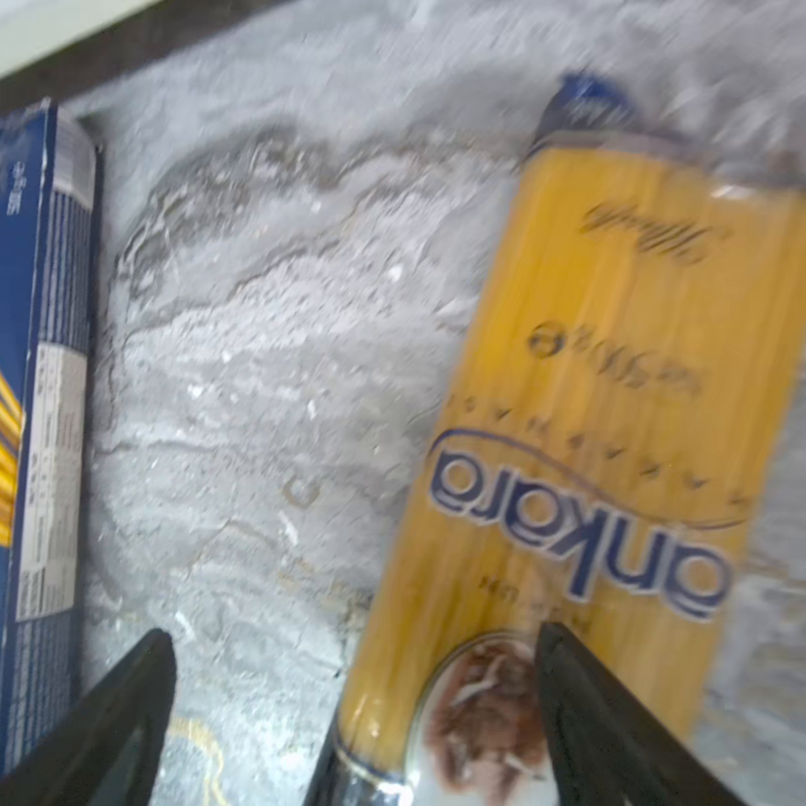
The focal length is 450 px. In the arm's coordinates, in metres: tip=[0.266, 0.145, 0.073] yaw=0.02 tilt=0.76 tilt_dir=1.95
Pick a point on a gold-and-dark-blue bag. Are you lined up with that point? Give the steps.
Gold-and-dark-blue bag: at (607, 418)
Going straight down, the gripper lands at: (387, 611)
Gap right in the image ≈ 0.063 m
Gap up in the image ≈ 0.049 m
Image right, in the arm's axes = (cos(yaw), sin(yaw)) = (cos(0.02), sin(0.02)) = (1.000, 0.020)
Image up, in the arm's axes = (-sin(yaw), cos(yaw)) = (-0.020, 1.000)
Move = gap right × image right + gap up × image up = 0.063 × (1.000, 0.020) + 0.049 × (-0.020, 1.000) = (0.062, 0.050) m
Goal = tip + move = (0.266, 0.145) + (0.062, 0.050) = (0.328, 0.195) m
Distance to move = √(0.062² + 0.050²) = 0.080 m
Lined up (within 0.02 m)? 0.080 ≥ 0.02, so no
